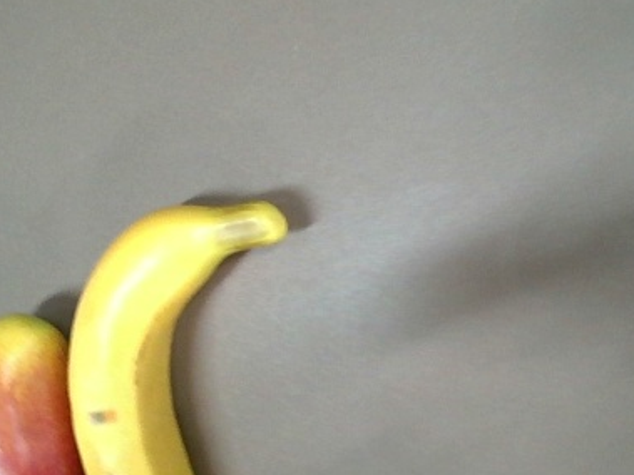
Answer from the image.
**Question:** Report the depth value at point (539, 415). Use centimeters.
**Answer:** I'd say 23.8 centimeters.

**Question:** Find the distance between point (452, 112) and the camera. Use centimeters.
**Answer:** Point (452, 112) sits about 23.5 centimeters away.

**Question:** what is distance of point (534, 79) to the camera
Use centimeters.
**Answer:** The camera is 22.2 centimeters from point (534, 79).

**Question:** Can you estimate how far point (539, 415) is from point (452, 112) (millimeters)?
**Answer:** About 118 millimeters.

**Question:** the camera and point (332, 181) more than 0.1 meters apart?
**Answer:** yes

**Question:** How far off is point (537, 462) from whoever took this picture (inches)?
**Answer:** It's roughly 9.5 inches from the lens.

